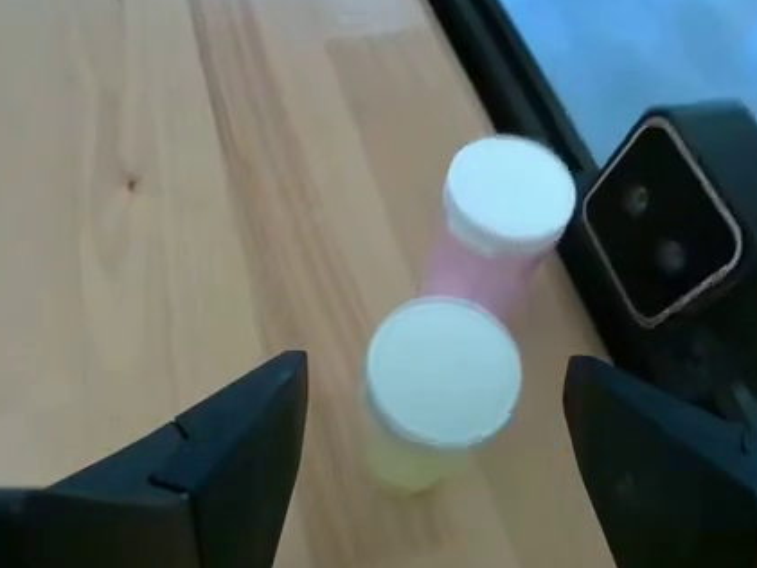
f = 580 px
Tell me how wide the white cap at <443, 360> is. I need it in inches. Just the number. 1
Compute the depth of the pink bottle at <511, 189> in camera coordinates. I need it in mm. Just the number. 119
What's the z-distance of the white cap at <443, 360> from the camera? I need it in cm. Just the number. 10
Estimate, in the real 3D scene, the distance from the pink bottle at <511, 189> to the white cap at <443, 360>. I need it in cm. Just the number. 4
